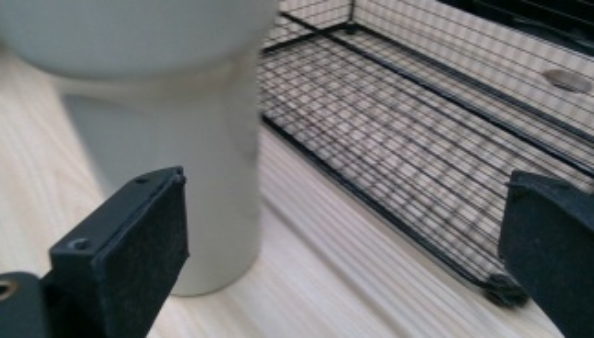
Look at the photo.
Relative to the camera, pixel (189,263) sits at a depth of 19.9 cm.
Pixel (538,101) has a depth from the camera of 38.4 cm.
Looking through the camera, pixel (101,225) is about 7.1 cm away.
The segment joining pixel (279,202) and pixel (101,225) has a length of 20.6 cm.
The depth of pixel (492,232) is 26.2 cm.
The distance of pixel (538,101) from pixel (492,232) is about 19.5 cm.
